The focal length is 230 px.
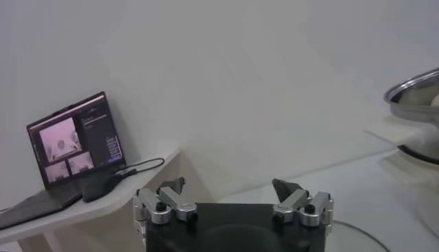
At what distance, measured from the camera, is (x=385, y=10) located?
0.568 metres

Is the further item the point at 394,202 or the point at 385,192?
the point at 385,192

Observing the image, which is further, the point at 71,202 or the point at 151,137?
the point at 151,137

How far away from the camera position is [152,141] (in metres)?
0.743

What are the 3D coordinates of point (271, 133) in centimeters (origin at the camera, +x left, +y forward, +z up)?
(-15.1, 67.3, -1.8)

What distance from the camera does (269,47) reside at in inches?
24.88

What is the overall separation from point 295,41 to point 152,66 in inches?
16.82

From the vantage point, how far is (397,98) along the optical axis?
0.372m

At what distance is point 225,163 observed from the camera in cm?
71.4

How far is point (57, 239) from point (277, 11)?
1152mm

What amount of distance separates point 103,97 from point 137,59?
0.164 metres

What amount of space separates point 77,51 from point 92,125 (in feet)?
0.813

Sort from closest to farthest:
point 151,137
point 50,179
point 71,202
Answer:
point 71,202 < point 151,137 < point 50,179

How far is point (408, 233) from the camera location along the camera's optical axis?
1.179ft

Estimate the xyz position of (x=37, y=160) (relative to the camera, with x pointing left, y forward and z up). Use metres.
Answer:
(0.665, 0.813, -0.120)

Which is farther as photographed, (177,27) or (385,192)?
(177,27)

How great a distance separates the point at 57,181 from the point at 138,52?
54.9 centimetres

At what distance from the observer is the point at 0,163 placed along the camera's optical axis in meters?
0.872

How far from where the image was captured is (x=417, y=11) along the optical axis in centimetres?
55.6

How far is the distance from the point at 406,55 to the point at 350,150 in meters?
0.280

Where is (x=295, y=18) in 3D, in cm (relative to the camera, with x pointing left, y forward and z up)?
(-20.2, 60.7, 29.5)

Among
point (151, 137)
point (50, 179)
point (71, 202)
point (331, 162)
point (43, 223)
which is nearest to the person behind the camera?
point (43, 223)

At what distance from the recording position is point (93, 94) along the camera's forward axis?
75.2 cm
